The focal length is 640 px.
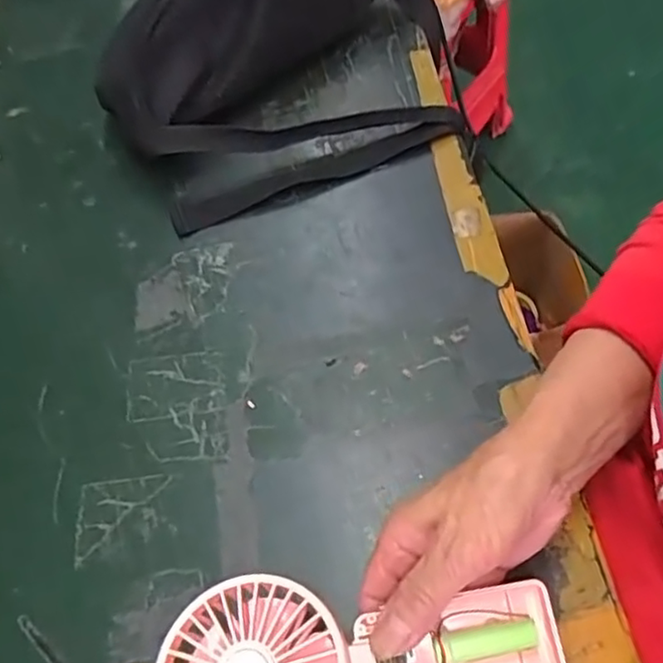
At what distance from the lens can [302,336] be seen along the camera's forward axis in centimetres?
42.4

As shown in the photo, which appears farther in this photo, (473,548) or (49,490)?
(49,490)

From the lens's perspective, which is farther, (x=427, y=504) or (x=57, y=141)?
(x=57, y=141)

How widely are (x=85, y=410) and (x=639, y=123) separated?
1445 mm

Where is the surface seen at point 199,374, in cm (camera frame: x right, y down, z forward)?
(-8.4, 2.8, 42.0)

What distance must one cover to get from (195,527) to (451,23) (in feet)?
3.31

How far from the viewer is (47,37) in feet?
2.09

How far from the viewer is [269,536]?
0.36m

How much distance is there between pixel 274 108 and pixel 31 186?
200 mm

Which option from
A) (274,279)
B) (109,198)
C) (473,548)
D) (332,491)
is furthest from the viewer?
(109,198)

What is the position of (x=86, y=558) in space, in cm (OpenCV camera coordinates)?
(-13.7, 12.8, 36.4)

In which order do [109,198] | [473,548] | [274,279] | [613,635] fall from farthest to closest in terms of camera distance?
[109,198] > [274,279] > [613,635] > [473,548]

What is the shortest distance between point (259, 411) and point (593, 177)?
47.86 inches

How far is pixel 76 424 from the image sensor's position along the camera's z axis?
410mm

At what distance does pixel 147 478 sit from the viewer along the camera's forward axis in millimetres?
385

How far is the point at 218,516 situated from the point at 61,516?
9.2 cm

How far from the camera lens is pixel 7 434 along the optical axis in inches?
16.20

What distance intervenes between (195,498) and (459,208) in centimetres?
26.8

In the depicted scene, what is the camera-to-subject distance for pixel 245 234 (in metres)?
0.48

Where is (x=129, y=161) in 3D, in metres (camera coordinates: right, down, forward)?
(-0.157, -0.132, 0.519)

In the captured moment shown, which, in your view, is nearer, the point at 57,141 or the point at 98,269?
the point at 98,269

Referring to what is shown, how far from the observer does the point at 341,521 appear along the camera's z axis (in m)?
0.36

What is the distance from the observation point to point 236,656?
286 millimetres
